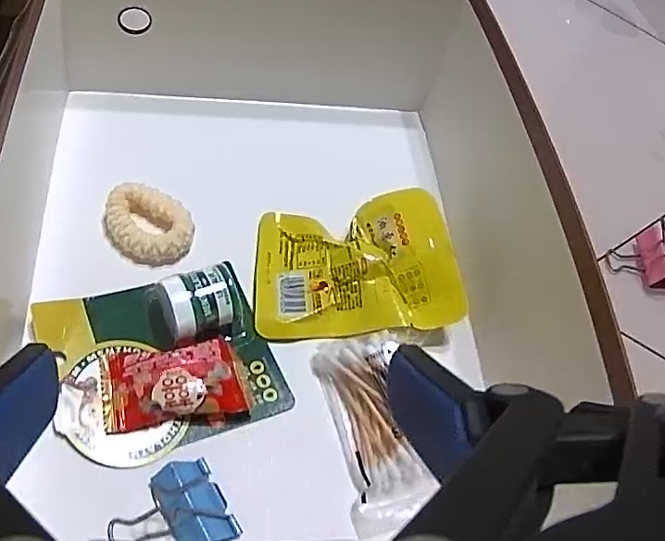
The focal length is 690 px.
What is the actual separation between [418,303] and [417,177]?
0.106 meters

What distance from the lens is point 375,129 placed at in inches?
17.74

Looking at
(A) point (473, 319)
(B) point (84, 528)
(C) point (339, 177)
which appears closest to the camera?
(B) point (84, 528)

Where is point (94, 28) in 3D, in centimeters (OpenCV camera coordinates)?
(-13.9, -14.3, 37.3)

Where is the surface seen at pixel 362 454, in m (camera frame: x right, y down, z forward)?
(0.016, 0.088, 0.322)

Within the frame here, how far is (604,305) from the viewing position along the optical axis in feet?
0.867

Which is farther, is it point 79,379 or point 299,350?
point 299,350

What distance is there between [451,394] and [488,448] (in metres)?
0.032

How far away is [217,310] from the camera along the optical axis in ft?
1.065

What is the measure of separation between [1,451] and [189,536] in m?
0.193

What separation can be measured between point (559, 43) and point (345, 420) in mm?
412

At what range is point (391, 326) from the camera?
35.4cm

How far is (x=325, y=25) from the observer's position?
0.394 meters

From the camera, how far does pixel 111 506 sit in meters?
0.285

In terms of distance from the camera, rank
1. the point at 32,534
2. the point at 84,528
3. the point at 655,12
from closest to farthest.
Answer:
the point at 32,534
the point at 84,528
the point at 655,12

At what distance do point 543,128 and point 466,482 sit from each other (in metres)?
0.268

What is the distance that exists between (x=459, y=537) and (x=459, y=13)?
37.3 cm

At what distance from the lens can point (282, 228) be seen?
38.6 cm

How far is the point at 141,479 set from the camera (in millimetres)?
295

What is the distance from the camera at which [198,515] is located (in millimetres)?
284

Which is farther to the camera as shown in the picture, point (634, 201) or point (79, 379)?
point (634, 201)

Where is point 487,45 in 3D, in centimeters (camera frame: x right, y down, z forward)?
(8.7, -11.8, 35.4)

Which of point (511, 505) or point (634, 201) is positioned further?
point (634, 201)
